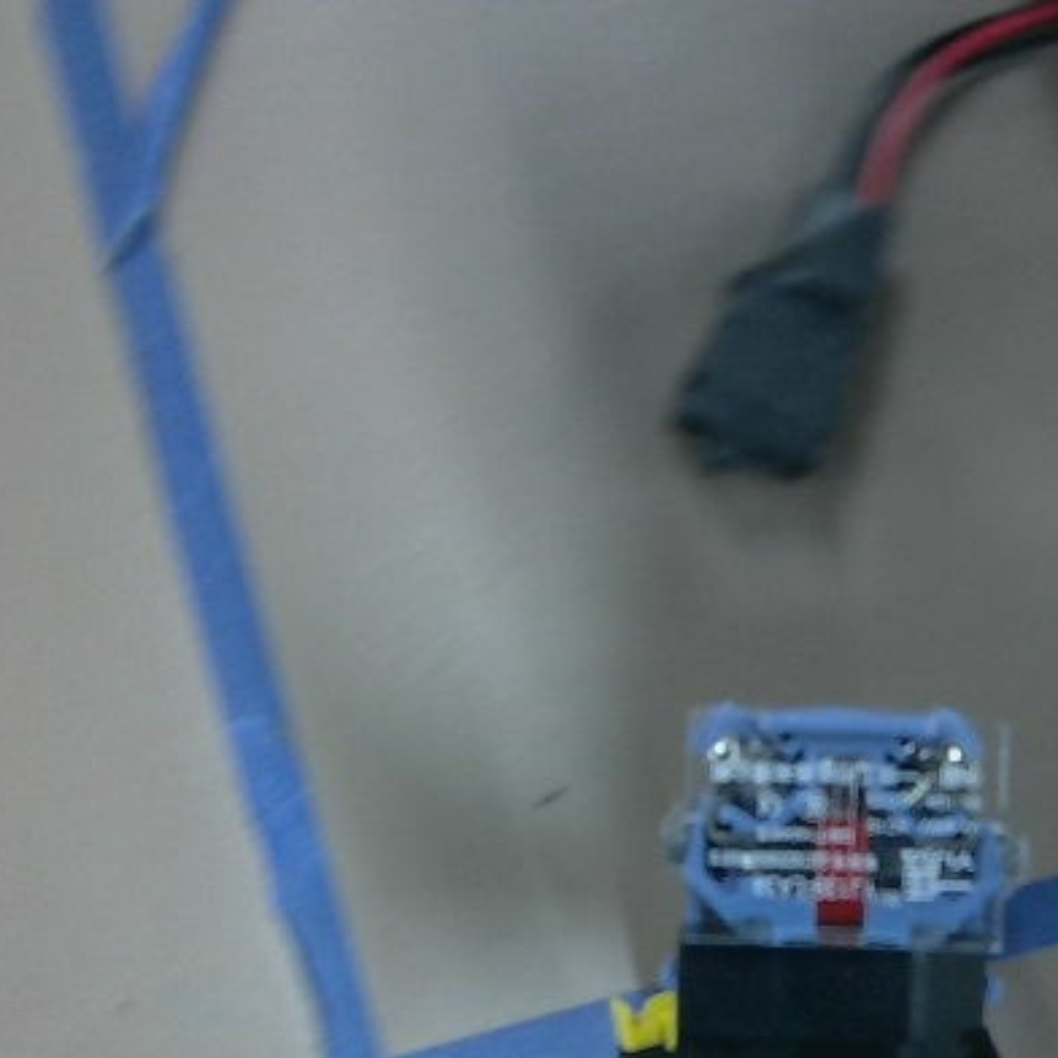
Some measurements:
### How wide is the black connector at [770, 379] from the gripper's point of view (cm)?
approximately 2.2 centimeters

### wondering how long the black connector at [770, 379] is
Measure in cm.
approximately 4.1 centimeters

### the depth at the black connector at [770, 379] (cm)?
approximately 19.4 centimeters

